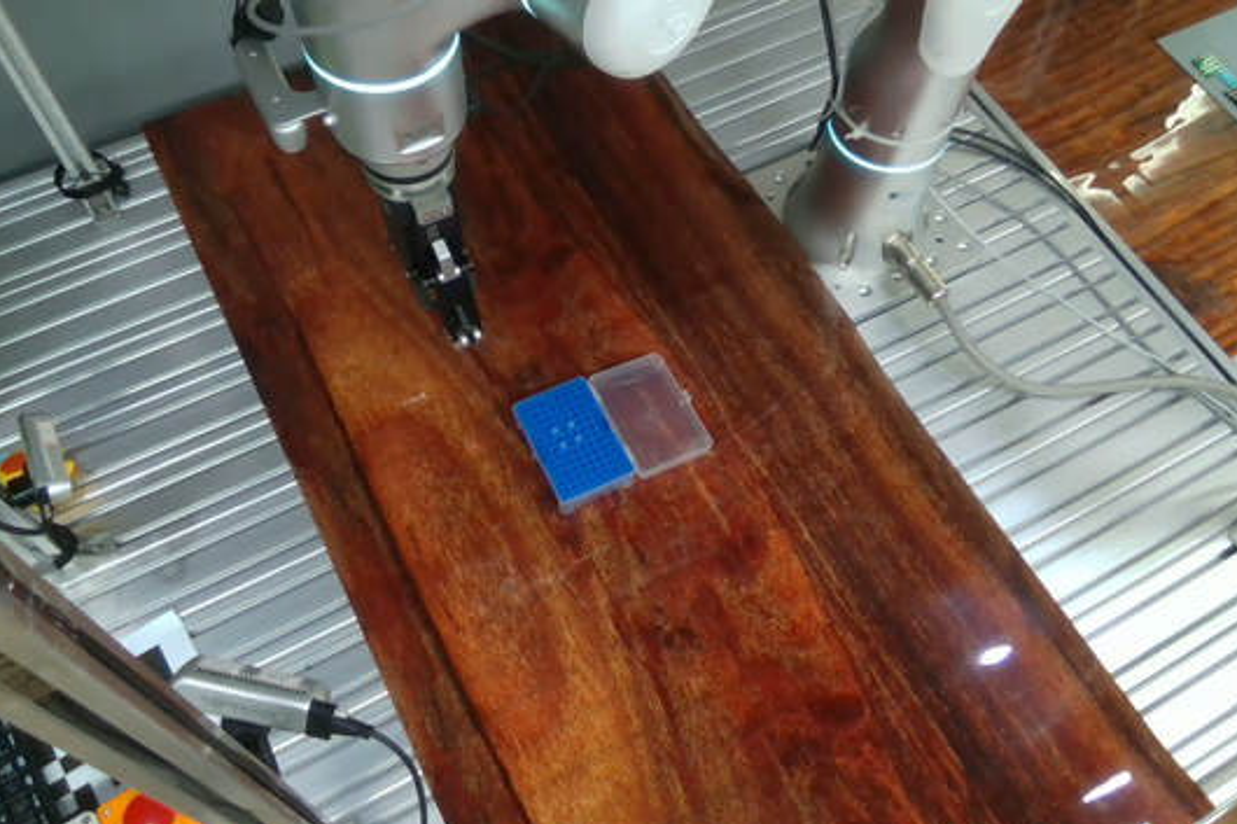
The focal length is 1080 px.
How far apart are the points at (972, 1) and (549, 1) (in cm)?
42.3
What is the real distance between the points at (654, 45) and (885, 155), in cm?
48.7
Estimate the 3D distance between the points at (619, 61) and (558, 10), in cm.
4.6
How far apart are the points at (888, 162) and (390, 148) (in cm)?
55.0
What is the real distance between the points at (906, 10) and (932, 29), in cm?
2.9
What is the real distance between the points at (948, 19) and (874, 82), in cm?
11.6
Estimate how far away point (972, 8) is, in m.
0.888
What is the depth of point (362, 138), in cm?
72.2
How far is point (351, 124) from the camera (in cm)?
71.3
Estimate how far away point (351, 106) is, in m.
0.701
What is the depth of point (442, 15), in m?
0.662
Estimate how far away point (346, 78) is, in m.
0.672
